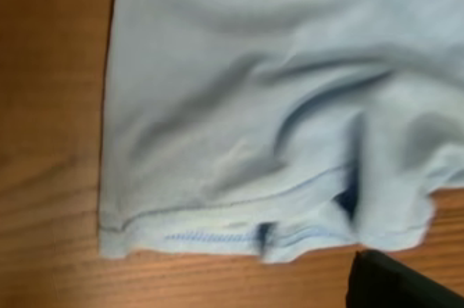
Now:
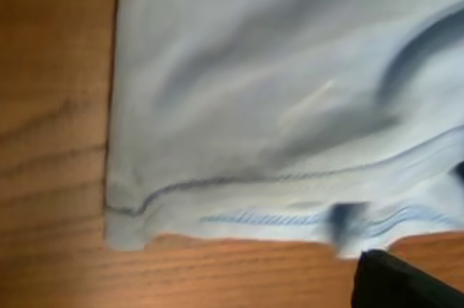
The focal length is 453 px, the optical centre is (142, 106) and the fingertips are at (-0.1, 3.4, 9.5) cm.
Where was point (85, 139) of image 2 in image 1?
[84, 181]
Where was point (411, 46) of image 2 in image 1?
[290, 118]
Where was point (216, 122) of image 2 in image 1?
[170, 168]
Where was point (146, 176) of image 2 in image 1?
[125, 206]
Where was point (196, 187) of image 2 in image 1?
[160, 213]
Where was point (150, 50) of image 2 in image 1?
[126, 123]
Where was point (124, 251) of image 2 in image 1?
[112, 261]
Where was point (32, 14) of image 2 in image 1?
[51, 103]
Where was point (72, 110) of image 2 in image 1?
[76, 162]
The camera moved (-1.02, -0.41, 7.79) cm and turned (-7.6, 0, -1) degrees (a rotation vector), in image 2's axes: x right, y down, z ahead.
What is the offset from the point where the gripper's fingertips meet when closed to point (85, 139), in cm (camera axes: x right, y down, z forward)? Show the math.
Match in image 1: (84, 181)
Lens distortion: small
Corrected for the turn = (84, 181) rotated by (7.6, 0, 1) degrees = (84, 119)
Disparity in y = 119 - 139 = -20 px
Pixels from centre = 119 - 106 = 13 px
Depth = (focal length · move down - pixels from centre · move ahead) / disparity = (453 · (-0.41) - 13 · 7.79) / (-20) = (-185.73 - 101.27) / (-20) = -287 / (-20) = 14.3 cm
Right of the camera = (x - centre x) · depth / focal length = (85 - 142) · 14.3 / 453 = -1.8 cm
Down from the camera = (y - centre y) · depth / focal length = (139 - 106) · 14.3 / 453 = 1.0 cm
From the fingertips = (right, down, depth) - fingertips = (-1.8, 1.0, 14.3) - (-0.1, 3.4, 9.5) = (-1.7, -2.4, 4.8) cm
Between the fingers? no
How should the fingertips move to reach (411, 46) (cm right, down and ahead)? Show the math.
Match in image 1: (290, 118)
Lens distortion: small
Corrected for the turn = (290, 118) rotated by (7.6, 0, 1) degrees = (291, 60)
Disparity in x = 291 - 411 = -120 px
Pixels from centre = 291 - 142 = 149 px
Depth = (focal length · move right - pixels from centre · move ahead) / disparity = (453 · (-1.02) - 149 · 7.79) / (-120) = (-462.06 - 1160.71) / (-120) = -1622.77 / (-120) = 13.5 cm
Right of the camera = (x - centre x) · depth / focal length = (411 - 142) · 13.5 / 453 = 8.0 cm
Down from the camera = (y - centre y) · depth / focal length = (46 - 106) · 13.5 / 453 = -1.8 cm
From the fingertips = (right, down, depth) - fingertips = (8.0, -1.8, 13.5) - (-0.1, 3.4, 9.5) = (8.1, -5.2, 4.0) cm
Between the fingers? no
